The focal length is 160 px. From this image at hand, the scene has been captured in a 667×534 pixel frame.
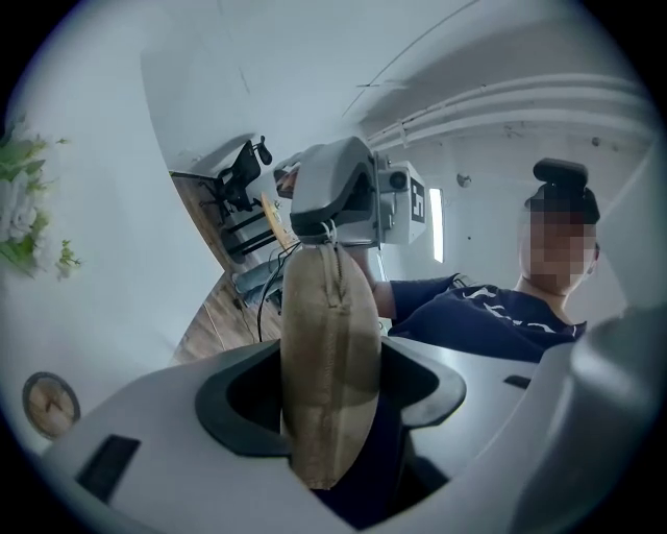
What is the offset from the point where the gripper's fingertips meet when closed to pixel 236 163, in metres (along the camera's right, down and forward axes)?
(-1.133, -1.227, 1.380)

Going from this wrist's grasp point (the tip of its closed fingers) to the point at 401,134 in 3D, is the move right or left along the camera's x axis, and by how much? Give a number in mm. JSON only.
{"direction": "right", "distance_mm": 893}

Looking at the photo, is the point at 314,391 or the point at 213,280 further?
the point at 213,280

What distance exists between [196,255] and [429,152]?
337.1cm

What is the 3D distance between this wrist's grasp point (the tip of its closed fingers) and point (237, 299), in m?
1.854

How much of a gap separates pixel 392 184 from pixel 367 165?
4.0cm

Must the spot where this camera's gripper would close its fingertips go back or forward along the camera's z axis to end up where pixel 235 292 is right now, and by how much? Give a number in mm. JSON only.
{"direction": "forward", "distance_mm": 1492}

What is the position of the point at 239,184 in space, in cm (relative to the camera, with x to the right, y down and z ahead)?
(-112.2, -95.8, 162.1)

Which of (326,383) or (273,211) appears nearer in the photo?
(326,383)

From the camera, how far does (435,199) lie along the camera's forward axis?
76.61 inches

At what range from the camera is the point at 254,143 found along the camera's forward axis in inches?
58.17

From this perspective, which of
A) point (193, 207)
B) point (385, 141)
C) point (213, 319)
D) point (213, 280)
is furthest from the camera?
point (385, 141)

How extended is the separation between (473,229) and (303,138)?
3.132m

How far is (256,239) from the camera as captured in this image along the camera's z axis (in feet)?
6.494

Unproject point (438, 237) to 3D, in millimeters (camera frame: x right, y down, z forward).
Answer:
(1733, -428, 2277)

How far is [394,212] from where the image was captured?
0.157 metres

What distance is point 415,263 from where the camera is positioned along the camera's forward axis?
11.693 feet

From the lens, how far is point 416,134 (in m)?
1.436

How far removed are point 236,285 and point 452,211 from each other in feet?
11.468

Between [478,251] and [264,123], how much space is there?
3639 millimetres

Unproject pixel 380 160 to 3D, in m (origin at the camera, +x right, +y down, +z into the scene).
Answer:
(0.049, -0.103, 0.137)

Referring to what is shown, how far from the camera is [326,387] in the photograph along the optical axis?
6.4 cm

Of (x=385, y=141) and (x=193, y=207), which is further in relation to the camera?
(x=385, y=141)

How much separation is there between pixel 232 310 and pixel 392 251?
3.374 meters

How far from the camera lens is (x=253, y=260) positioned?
92.45 inches

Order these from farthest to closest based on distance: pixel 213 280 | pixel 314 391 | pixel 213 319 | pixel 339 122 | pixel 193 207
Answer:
1. pixel 339 122
2. pixel 193 207
3. pixel 213 319
4. pixel 213 280
5. pixel 314 391

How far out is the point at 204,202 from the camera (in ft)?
5.253
